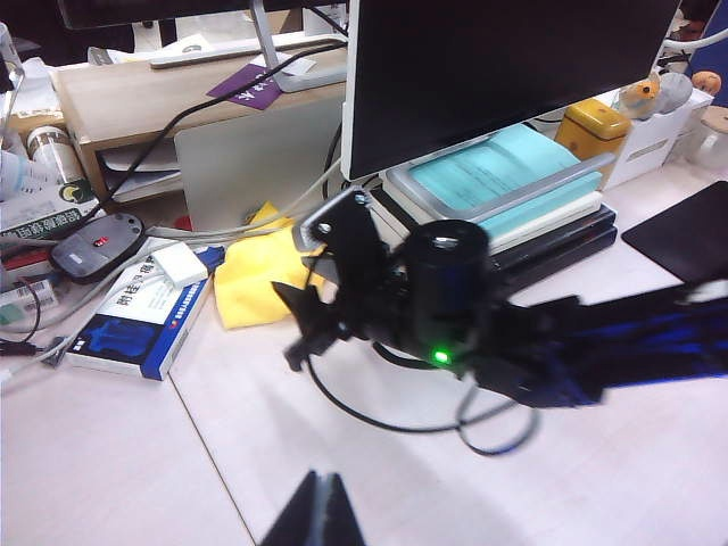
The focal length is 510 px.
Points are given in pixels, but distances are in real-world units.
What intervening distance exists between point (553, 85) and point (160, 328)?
52.4 centimetres

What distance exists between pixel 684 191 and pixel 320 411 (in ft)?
2.41

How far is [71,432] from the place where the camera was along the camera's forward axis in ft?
1.58

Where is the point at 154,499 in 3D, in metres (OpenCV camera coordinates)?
(-0.189, 0.194, 0.447)

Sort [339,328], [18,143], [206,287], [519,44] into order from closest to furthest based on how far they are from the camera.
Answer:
[339,328] < [519,44] < [206,287] < [18,143]

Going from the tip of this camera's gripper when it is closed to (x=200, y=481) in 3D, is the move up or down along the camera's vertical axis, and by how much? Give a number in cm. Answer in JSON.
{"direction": "down", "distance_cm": 14.6}

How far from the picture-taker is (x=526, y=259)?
2.151ft

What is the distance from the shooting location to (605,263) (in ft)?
2.39

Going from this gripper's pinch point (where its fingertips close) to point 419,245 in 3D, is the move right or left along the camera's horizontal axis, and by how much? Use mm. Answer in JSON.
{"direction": "right", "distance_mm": 40}

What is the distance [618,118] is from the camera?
2.485ft

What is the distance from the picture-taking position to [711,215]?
832mm

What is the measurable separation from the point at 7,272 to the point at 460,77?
0.52 meters

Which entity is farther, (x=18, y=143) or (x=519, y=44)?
(x=18, y=143)

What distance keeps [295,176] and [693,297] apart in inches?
20.45

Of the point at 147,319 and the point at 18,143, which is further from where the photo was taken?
the point at 18,143

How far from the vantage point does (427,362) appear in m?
0.40

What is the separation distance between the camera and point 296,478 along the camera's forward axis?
470mm

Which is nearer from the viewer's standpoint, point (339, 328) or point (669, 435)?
point (339, 328)

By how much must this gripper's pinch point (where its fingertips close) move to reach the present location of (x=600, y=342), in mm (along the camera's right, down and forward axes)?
(149, 5, 226)

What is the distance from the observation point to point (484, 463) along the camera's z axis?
496 millimetres

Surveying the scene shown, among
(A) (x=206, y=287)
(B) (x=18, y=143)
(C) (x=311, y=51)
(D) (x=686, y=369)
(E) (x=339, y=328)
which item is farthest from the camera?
(C) (x=311, y=51)

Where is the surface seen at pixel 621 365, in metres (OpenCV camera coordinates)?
(0.149, 0.055, 0.313)

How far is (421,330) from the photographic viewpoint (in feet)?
1.23

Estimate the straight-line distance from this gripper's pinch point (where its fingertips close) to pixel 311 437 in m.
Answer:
0.43

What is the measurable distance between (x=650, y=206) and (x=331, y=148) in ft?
1.72

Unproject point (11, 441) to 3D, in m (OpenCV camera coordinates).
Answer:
(-0.330, 0.153, 0.471)

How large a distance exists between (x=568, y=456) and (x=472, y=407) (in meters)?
0.10
